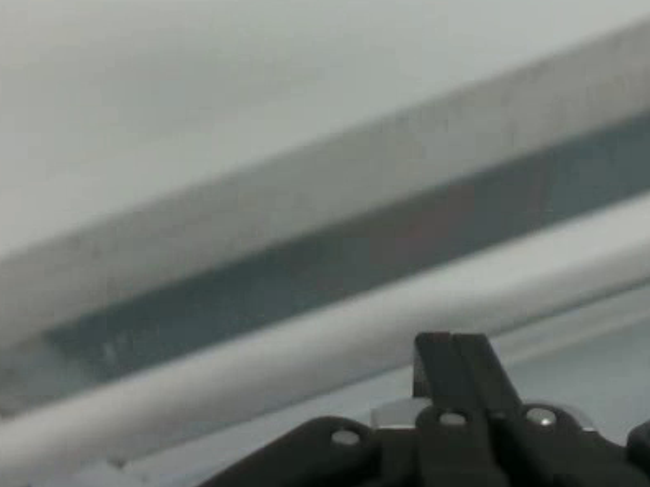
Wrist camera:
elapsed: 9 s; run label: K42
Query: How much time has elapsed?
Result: 9 seconds
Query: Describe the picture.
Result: A black gripper with round silver fasteners is at the bottom, in front of a pale bar and blurry grey and white bands running diagonally.
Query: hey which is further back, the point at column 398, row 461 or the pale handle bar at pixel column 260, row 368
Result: The pale handle bar at pixel column 260, row 368
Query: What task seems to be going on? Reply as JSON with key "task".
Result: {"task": "unclear, possibly moving the gripper near a pale bar"}
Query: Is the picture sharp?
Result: No, it is rather blurry, especially the pale surfaces behind the gripper.
